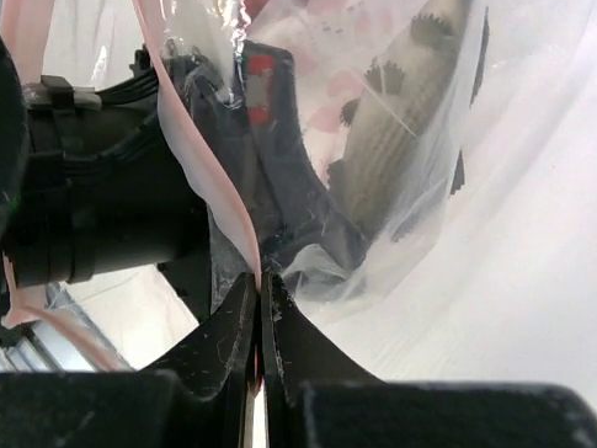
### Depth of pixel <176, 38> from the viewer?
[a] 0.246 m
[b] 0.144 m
[b] 0.144 m

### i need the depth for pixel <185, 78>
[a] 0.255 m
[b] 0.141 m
[b] 0.141 m

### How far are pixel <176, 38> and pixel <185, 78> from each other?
0.014 m

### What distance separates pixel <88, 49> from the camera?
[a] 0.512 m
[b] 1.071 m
[a] 0.512 m

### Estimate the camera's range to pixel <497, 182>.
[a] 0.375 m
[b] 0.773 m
[a] 0.375 m

